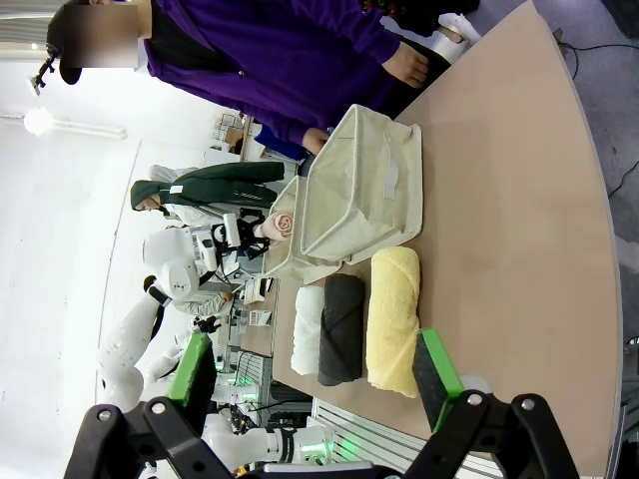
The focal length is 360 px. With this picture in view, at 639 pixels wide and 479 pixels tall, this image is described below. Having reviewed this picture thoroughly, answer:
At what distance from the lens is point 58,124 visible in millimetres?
4895

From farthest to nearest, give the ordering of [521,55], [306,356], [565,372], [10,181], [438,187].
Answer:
[10,181], [306,356], [438,187], [521,55], [565,372]

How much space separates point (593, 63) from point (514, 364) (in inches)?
52.65

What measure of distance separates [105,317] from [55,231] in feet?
5.45

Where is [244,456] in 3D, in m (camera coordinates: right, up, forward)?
(-0.227, -0.621, 0.933)

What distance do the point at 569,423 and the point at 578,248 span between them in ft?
0.58

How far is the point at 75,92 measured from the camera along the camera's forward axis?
4.35 m

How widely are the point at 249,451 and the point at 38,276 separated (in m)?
5.32

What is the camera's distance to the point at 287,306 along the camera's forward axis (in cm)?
122.8

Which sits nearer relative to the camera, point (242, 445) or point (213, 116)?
point (242, 445)

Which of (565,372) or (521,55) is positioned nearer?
(565,372)

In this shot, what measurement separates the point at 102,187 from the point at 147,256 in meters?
5.74

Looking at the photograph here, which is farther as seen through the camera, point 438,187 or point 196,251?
point 196,251

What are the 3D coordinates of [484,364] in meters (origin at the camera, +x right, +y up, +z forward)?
(0.201, -0.145, 0.399)

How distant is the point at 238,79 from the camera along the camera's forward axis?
80.0 cm

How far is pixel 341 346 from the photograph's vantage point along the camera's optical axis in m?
0.66

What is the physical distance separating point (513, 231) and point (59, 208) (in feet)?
20.91

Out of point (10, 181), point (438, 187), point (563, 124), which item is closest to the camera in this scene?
point (563, 124)

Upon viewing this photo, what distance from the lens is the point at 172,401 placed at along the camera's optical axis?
0.302 feet

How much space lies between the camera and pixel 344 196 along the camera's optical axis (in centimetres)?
75.2

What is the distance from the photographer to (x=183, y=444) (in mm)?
75

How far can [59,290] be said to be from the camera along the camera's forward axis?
4447 mm

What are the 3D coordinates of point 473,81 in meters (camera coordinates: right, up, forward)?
(0.241, 0.261, 0.495)
